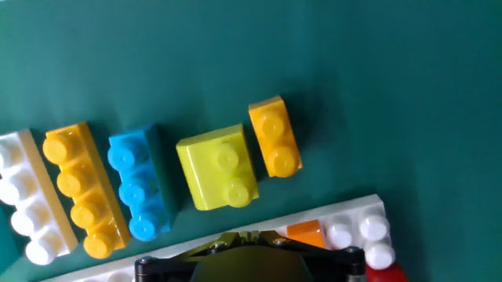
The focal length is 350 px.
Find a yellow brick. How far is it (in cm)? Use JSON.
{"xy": [220, 165], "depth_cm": 30.4}
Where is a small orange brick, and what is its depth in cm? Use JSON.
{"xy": [274, 139], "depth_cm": 29.7}
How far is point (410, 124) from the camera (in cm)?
34.6
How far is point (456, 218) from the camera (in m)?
0.37
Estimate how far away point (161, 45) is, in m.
0.33
